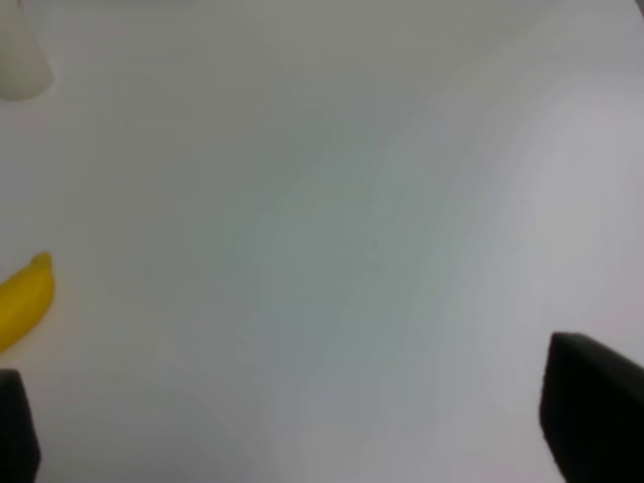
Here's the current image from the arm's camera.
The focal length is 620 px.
Let me check the distance from pixel [319, 103] to the banana near [25, 297]. Answer: 27.5 centimetres
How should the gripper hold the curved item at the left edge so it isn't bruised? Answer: gently, around its middle
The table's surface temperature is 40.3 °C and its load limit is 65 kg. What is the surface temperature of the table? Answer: 40.3 °C
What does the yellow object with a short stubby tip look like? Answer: a banana
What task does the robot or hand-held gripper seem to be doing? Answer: picking up or moving tabletop objects
Hey, which is nearer the camera, pixel [280, 208] or pixel [64, 46]? Answer: Pixel [280, 208]
Pixel [319, 103] and the banana near [25, 297]: which one is nearer to the camera? Answer: The banana near [25, 297]
